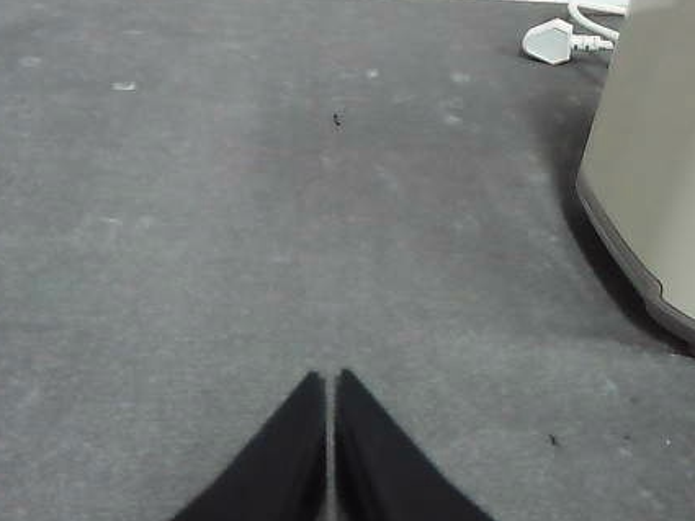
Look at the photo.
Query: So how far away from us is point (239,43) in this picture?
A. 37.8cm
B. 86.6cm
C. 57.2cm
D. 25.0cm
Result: C.
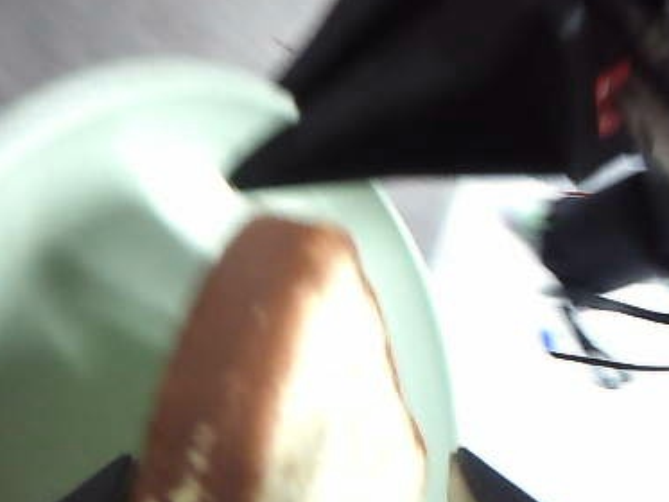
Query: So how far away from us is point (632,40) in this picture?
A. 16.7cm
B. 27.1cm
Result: A.
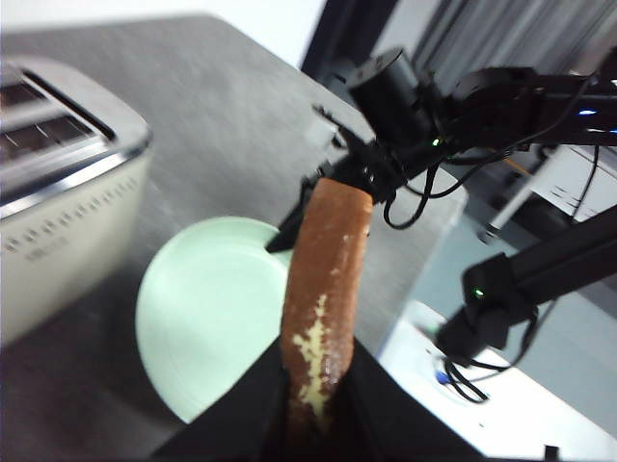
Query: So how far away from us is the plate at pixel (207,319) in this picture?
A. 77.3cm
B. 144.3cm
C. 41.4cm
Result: C.
